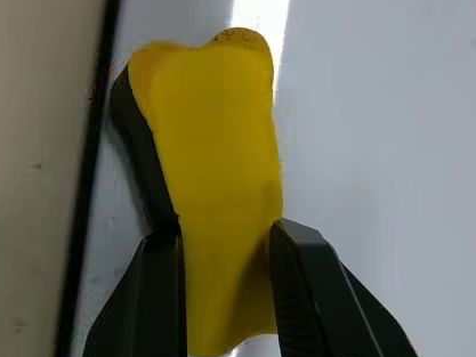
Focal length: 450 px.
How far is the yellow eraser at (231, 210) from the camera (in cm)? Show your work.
Physical span ~ 6.4 cm
Edge pixels: (196, 46), (258, 334)
Apparent span = sqrt((258 - 196)**2 + (334 - 46)**2) = 295 px
Depth = focal length * physical span / apparent span = 450 * 6.4 / 295 = 9.8 cm
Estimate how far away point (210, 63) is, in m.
0.093
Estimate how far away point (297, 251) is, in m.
0.079
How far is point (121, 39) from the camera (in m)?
0.109
